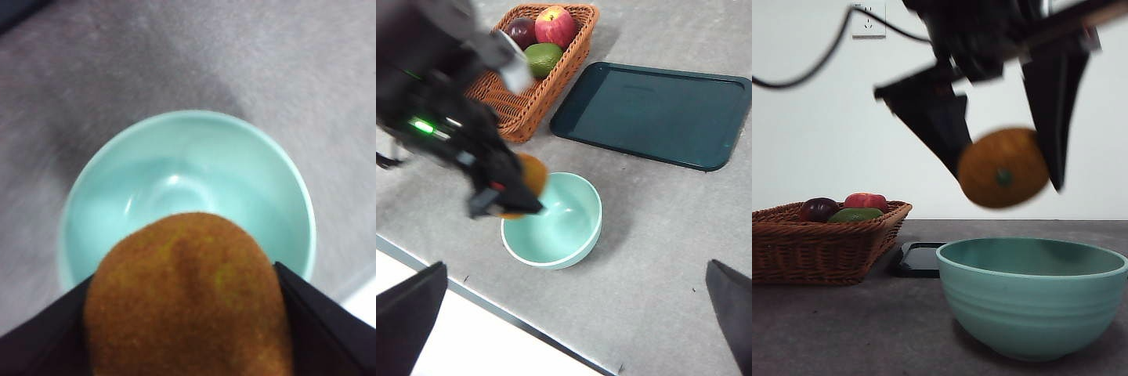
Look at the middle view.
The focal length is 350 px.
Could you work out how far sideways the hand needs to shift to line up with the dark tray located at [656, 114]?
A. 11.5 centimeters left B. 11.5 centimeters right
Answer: B
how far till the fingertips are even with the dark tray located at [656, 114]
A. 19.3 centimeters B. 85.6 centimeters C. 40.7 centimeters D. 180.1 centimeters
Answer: C
